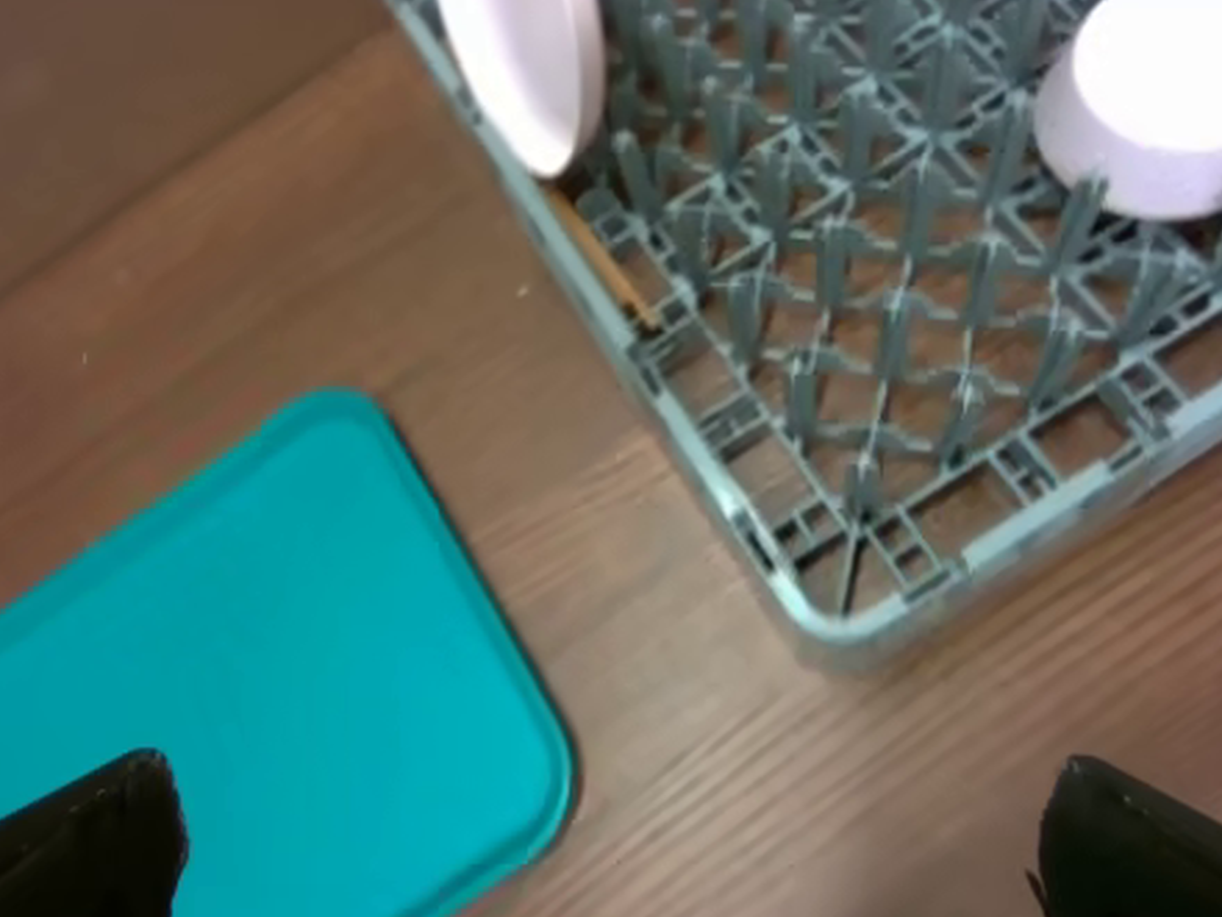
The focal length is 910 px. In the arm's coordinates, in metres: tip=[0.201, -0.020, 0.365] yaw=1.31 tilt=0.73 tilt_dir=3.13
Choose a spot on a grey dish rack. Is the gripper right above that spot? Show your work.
Grey dish rack: pixel (934, 354)
Where the gripper would land: (773, 740)
Error right in the picture ≈ 0.091 m
Error up in the picture ≈ 0.197 m
Picture right, in the arm's axes = (cos(yaw), sin(yaw)) = (cos(1.31), sin(1.31)) = (0.258, 0.966)
Picture up, in the arm's axes = (-sin(yaw), cos(yaw)) = (-0.966, 0.258)
Move = error right × picture right + error up × picture up = 0.091 × (0.258, 0.966) + 0.197 × (-0.966, 0.258) = (-0.167, 0.139) m
Target = tip + move = (0.201, -0.020) + (-0.167, 0.139) = (0.034, 0.119) m
Length of the move = √((-0.167)² + 0.139²) = 0.217 m
Lined up (within 0.02 m)? 0.217 ≥ 0.02, so no
